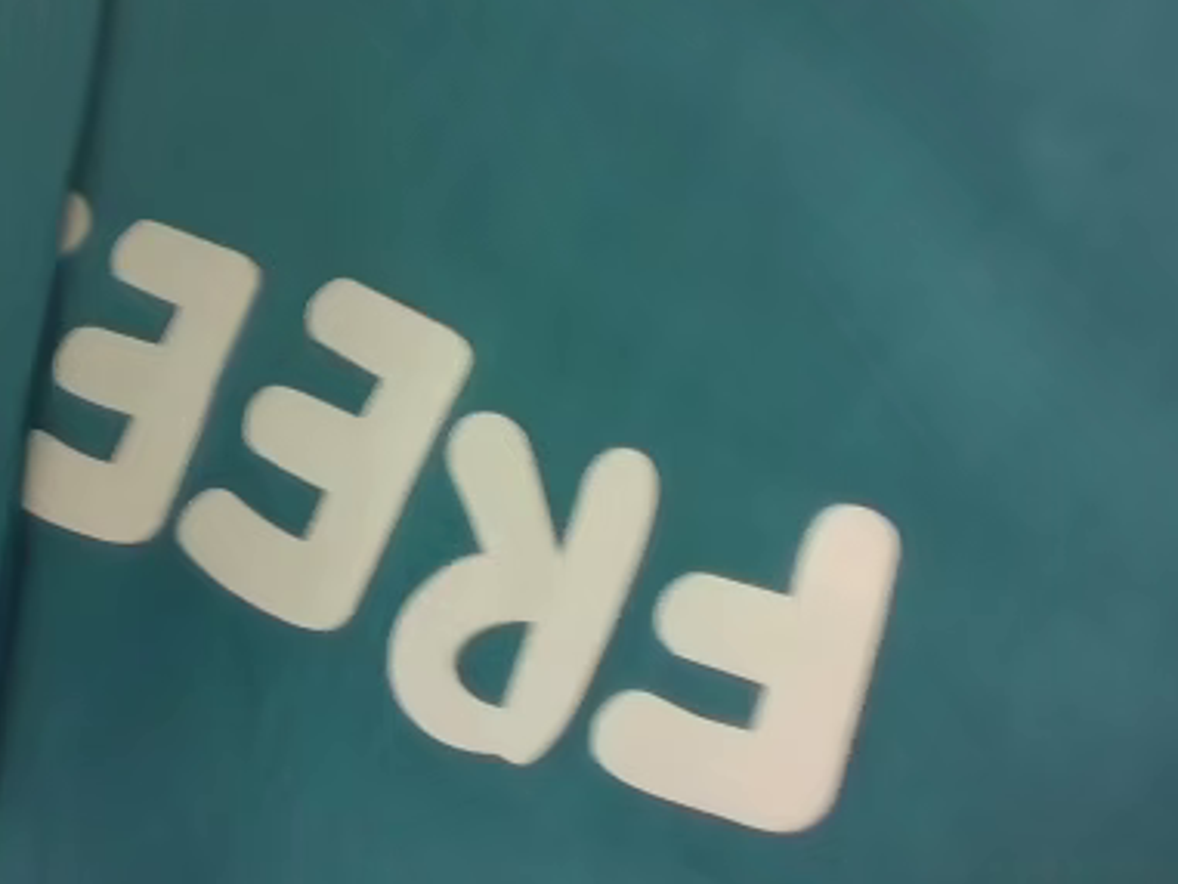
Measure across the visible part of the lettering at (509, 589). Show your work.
Physical size ≈ 2.9 cm
Edges: (439, 569), (617, 621)
Apparent size = sqrt((617 - 439)^2 + (621 - 569)^2) = 185 px
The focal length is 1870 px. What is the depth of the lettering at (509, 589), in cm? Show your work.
Distance = focal length * physical size / apparent size = 1870 * 2.9 / 185 = 29.3 cm
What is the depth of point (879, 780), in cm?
25.2
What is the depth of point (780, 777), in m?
0.257
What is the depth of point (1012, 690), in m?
0.249
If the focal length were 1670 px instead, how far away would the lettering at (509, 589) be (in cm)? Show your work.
Distance = focal length * physical size / apparent size = 1670 * 2.9 / 185 = 26.2 cm
